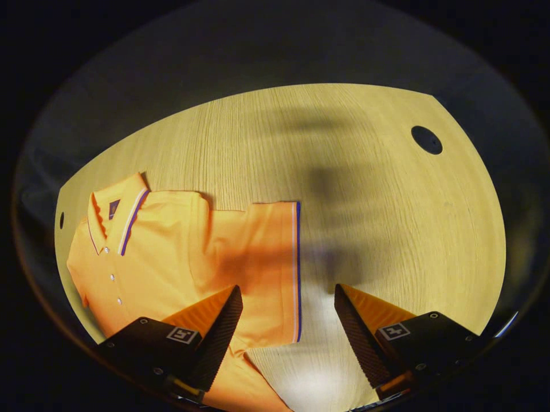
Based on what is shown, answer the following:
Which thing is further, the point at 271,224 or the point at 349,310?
the point at 271,224

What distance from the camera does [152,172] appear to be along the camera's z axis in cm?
21.3

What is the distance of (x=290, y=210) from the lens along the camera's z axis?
170mm

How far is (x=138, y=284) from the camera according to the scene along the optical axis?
0.512ft

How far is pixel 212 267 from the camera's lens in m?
0.162

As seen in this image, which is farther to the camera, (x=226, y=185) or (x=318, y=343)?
(x=226, y=185)

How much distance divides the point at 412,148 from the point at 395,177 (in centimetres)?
6.6

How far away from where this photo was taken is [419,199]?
6.10 inches

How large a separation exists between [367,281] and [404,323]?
83 mm

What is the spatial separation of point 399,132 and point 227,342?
306 millimetres

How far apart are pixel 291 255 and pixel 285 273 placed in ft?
0.065

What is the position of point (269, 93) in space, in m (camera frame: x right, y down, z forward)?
(-0.010, -0.195, 0.231)

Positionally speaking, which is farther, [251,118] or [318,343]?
[251,118]

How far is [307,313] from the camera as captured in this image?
5.41 inches

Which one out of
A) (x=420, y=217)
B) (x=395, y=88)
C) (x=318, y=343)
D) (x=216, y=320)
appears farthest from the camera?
(x=395, y=88)

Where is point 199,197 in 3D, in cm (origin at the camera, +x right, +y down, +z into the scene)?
(-8.1, -1.1, 18.7)

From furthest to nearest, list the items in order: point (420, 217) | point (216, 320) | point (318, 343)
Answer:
point (420, 217) → point (318, 343) → point (216, 320)

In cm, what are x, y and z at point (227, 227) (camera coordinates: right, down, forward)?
(-4.7, 2.3, 17.3)

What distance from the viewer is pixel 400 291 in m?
0.129

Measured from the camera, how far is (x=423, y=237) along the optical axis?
0.142m

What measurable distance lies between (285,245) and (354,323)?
9.6cm

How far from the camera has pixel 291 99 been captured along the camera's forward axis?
221 millimetres

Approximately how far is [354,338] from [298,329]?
7.4 cm
